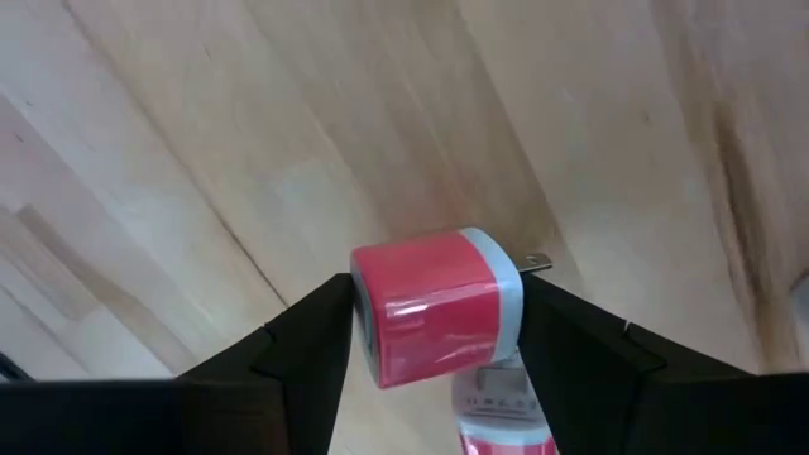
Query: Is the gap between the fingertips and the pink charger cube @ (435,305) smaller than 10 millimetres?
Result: No.
